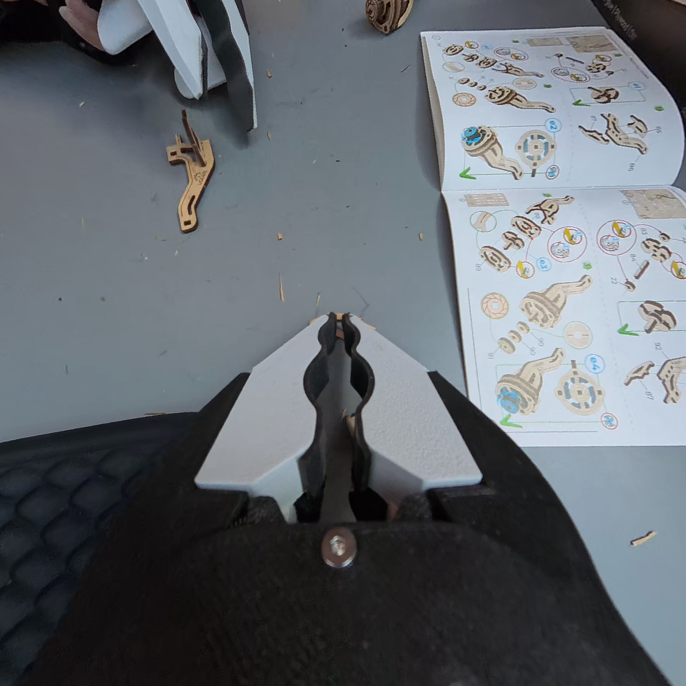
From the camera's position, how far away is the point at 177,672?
38mm

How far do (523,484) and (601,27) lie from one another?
0.35 meters

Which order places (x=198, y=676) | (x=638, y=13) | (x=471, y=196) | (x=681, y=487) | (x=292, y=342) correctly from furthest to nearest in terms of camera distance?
(x=638, y=13)
(x=471, y=196)
(x=681, y=487)
(x=292, y=342)
(x=198, y=676)

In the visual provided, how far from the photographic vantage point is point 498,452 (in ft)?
0.23

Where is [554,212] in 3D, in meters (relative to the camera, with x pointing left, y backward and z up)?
(-0.123, -0.170, 0.076)

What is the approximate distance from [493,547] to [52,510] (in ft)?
0.54

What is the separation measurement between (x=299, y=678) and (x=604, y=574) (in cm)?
15.6

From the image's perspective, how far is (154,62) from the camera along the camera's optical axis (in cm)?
22.7

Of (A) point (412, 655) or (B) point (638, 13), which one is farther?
(B) point (638, 13)

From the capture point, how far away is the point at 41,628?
0.11 m

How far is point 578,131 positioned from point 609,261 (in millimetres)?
84

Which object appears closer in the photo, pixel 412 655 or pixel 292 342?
pixel 412 655

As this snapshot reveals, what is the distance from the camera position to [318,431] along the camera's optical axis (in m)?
0.08

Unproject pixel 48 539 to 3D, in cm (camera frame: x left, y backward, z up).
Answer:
(11.8, -11.8, -7.8)

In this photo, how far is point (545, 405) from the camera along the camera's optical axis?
146mm

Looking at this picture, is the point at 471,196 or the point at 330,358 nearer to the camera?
the point at 330,358

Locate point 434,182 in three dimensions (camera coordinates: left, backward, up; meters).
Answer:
(-0.058, -0.189, 0.104)

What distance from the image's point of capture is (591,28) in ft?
0.73

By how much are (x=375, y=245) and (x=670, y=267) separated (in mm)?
160

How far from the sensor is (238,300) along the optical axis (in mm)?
168

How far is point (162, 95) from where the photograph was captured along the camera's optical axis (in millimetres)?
217

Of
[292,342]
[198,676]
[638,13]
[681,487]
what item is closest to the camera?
[198,676]

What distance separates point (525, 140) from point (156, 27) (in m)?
0.20
